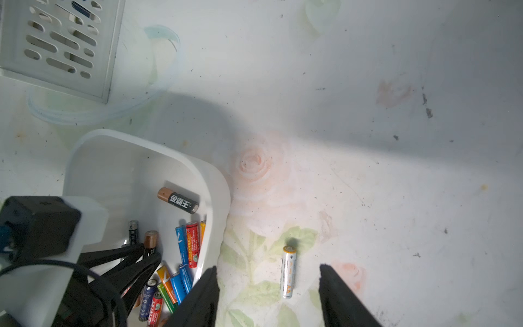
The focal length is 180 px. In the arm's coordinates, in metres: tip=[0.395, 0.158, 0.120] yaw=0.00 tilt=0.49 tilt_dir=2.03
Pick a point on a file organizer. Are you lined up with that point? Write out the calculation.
File organizer: at (56, 48)
Where the gripper would land: (287, 215)
Gap right in the picture ≈ -0.237 m
Gap up in the picture ≈ 0.164 m
Picture right, in the arm's axes = (cos(yaw), sin(yaw)) = (cos(0.00), sin(0.00)) = (1.000, 0.000)
Picture up, in the arm's axes = (-sin(yaw), cos(yaw)) = (0.000, 1.000)
Move = gap right · picture right + gap up · picture up = -0.237 · (1.000, 0.000) + 0.164 · (0.000, 1.000) = (-0.237, 0.164) m
New position = tip + move = (0.395, 0.158) + (-0.237, 0.164) = (0.158, 0.322) m
Distance to move = √((-0.237)² + 0.164²) = 0.288 m
Lined up (within 0.02 m)? 0.288 ≥ 0.02, so no
